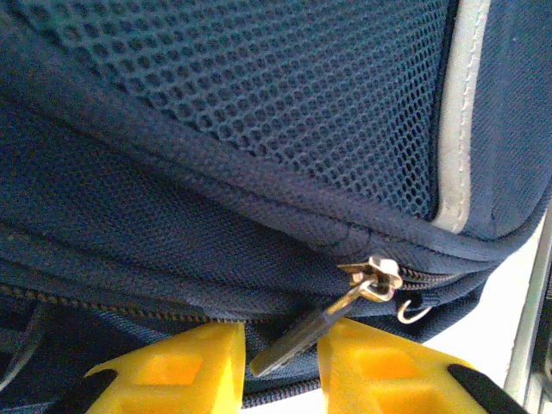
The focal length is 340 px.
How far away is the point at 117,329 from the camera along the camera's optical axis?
7.6 cm

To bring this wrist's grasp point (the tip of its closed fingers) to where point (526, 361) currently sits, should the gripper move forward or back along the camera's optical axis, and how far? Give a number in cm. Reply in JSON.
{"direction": "forward", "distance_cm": 20.8}

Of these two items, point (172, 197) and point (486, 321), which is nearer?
point (172, 197)

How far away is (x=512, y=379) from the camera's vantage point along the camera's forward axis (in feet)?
0.924

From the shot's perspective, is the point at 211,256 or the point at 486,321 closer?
the point at 211,256

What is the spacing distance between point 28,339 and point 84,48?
0.060 meters

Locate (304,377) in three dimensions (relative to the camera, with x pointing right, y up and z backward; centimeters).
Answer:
(0.9, -5.1, -10.1)

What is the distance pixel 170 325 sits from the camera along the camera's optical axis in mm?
80

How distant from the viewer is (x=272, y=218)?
61 millimetres

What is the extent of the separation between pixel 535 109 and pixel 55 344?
0.136 m

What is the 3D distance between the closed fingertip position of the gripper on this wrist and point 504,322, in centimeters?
28.1

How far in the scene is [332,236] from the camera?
6.4 centimetres

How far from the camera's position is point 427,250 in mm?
74

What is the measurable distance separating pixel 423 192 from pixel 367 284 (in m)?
0.024

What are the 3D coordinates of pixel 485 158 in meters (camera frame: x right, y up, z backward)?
(0.050, 0.012, -0.081)

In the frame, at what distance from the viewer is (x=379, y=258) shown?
70mm

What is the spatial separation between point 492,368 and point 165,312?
293 mm

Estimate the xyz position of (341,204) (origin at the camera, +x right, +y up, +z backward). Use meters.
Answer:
(0.012, 0.000, -0.062)

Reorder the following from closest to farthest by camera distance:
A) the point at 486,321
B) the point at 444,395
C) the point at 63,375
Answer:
the point at 444,395 → the point at 63,375 → the point at 486,321

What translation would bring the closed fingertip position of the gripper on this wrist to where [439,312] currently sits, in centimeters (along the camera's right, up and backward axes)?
(5.1, 0.0, -1.6)

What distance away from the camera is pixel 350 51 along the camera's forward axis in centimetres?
6.5

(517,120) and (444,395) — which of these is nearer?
(444,395)

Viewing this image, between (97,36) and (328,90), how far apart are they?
0.038 metres

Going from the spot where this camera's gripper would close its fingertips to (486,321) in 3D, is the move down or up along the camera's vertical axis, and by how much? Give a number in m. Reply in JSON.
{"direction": "down", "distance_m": 0.057}

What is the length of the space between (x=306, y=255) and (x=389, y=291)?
0.75 inches

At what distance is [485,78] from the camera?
85mm

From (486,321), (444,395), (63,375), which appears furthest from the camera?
(486,321)
